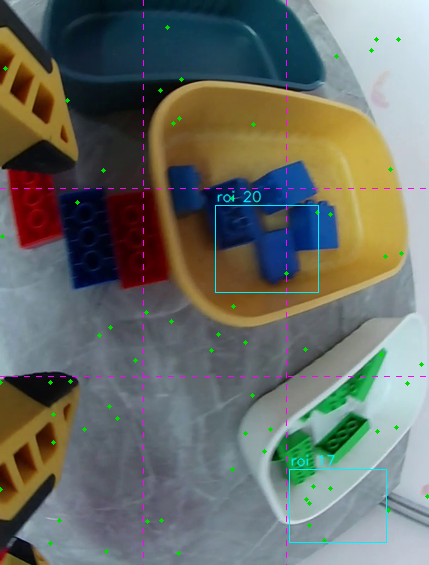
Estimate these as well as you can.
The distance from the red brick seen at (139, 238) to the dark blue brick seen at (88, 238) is 0.035 m.
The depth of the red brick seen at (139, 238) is 0.197 m.
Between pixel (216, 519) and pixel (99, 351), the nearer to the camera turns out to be pixel (99, 351).
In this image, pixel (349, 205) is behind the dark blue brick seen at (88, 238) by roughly 0.105 m.
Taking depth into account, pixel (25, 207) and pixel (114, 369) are 0.133 m apart.
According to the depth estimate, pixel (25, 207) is 0.165 m from the camera.
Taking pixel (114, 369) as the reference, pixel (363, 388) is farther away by 0.055 m.
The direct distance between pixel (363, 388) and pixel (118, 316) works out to 0.250 m.
